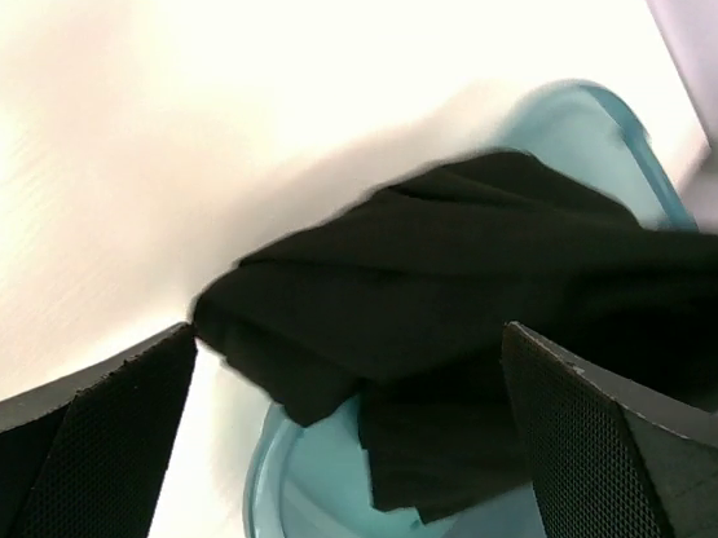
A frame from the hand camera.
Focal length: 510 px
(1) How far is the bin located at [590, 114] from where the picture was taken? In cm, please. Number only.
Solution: 33.7
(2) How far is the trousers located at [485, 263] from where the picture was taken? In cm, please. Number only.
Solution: 23.4
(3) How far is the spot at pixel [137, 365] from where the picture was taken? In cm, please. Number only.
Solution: 11.3
